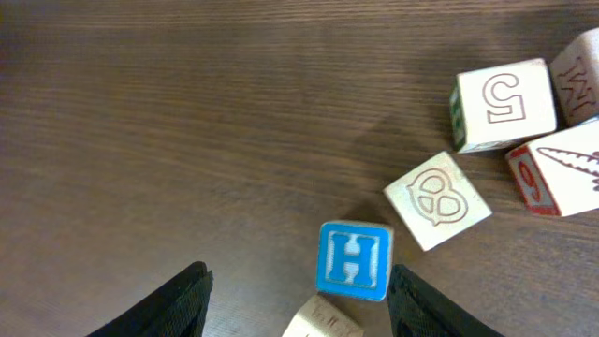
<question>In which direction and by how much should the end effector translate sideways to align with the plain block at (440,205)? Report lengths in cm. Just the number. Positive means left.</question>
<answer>-5.9</answer>
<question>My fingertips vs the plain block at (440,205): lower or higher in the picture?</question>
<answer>lower</answer>
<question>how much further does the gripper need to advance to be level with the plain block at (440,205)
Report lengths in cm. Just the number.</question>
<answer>3.5</answer>
